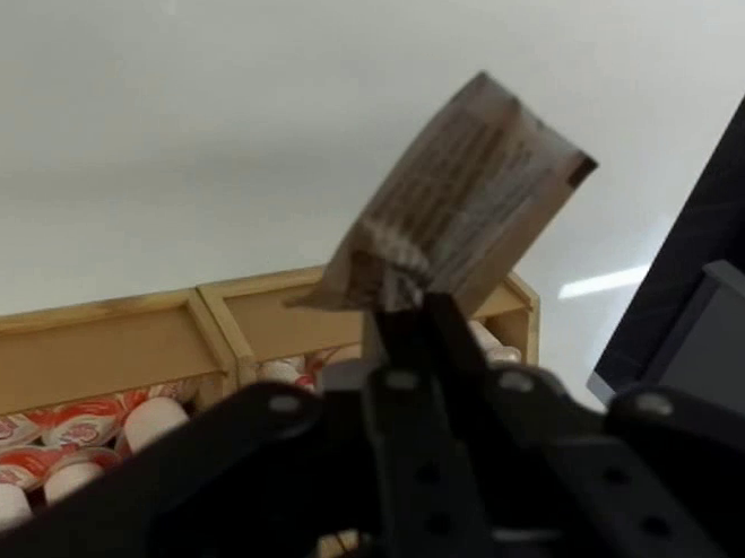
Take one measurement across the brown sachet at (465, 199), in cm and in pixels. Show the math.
Actual span ≈ 4.7 cm
Edge pixels: (374, 310), (535, 116)
Span in pixels = √((535 - 374)² + (310 - 116)²) = 252 px
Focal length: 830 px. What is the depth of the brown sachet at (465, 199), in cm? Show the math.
Depth = focal length × actual span / span in pixels = 830 × 4.7 / 252 = 15.5 cm
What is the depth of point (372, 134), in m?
0.36
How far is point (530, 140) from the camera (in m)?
0.15
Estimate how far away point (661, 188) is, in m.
0.48
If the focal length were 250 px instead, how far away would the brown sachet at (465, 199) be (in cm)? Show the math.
Depth = focal length × actual span / span in pixels = 250 × 4.7 / 252 = 4.7 cm
